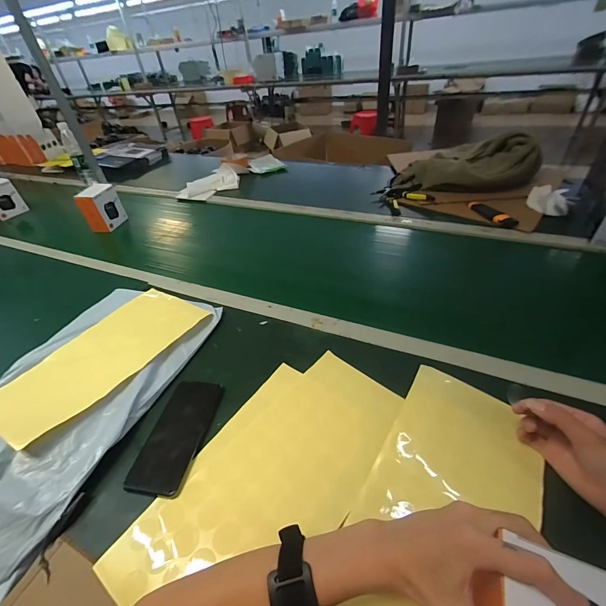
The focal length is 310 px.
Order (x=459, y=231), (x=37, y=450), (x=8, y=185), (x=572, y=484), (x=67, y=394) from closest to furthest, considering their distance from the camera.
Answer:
(x=572, y=484)
(x=37, y=450)
(x=67, y=394)
(x=459, y=231)
(x=8, y=185)

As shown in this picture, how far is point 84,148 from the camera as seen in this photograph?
123.3 centimetres

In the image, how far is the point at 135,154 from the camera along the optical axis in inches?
56.96

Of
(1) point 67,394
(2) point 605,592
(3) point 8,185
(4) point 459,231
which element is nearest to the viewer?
(2) point 605,592

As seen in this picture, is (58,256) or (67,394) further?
(58,256)

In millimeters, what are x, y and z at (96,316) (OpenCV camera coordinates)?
(-395, 26, 596)

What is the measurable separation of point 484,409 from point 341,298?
399 mm

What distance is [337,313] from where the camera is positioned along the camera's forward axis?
0.751 metres

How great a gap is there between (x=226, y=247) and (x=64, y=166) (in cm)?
133.6

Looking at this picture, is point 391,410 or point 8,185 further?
point 8,185

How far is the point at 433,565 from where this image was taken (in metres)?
0.223

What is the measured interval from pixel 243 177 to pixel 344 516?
3.987 feet

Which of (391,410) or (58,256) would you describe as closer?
(391,410)

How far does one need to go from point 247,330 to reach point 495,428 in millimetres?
410

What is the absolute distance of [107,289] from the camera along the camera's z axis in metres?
0.710

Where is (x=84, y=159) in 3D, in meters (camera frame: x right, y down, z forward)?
(-0.891, -0.583, 1.266)

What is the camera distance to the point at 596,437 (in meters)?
0.321

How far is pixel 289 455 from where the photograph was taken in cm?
39.2

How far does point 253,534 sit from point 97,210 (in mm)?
979

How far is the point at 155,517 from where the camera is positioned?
35.3 cm

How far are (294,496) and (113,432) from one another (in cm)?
25.5

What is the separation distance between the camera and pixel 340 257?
2.437 ft

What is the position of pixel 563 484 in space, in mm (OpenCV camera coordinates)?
(287, 201, 344)
